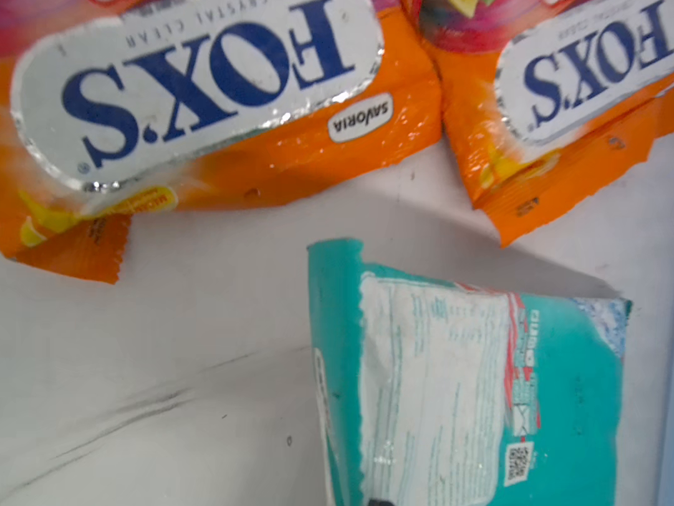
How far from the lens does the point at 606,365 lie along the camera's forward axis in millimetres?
163

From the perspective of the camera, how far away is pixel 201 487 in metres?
0.13

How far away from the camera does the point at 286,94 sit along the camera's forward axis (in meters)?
0.12

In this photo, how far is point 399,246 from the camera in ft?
0.50

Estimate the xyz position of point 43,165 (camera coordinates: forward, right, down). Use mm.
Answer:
(96, -66, -18)

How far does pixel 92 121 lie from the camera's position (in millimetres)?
99

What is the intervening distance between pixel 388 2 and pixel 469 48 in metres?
0.03

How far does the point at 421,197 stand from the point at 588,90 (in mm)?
63

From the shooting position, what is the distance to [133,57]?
0.10 meters

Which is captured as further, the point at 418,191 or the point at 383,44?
the point at 418,191

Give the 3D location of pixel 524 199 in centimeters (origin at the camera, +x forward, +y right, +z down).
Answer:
(14.7, 6.4, -1.7)

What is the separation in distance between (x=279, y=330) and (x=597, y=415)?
12.6 cm

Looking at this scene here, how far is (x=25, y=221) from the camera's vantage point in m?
0.10

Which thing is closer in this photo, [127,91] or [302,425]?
[127,91]

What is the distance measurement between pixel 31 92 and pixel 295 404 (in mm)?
109

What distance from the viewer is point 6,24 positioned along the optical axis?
95 millimetres

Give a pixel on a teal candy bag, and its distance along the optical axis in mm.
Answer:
(462, 411), 118 mm

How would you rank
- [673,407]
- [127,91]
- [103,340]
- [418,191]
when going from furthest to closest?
[673,407], [418,191], [103,340], [127,91]
